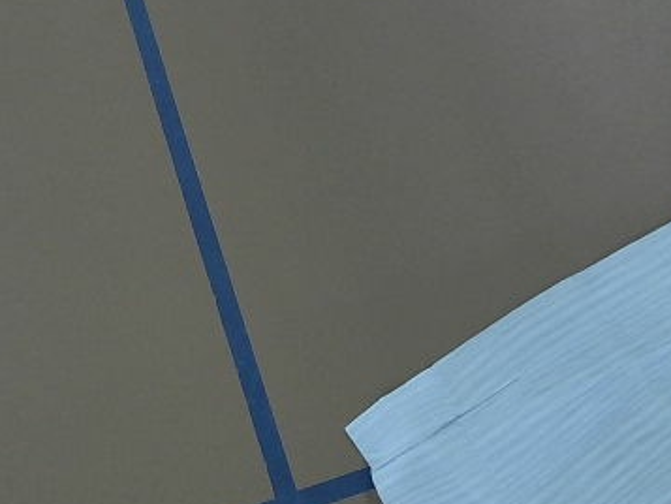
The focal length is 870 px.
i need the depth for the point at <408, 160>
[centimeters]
44.1 cm
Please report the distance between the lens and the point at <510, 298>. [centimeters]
41.7 cm
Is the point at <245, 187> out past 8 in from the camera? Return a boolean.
True
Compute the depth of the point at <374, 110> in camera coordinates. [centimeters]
45.0 cm
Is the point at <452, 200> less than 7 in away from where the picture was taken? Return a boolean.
False
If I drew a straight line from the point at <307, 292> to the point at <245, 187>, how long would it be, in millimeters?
63 mm
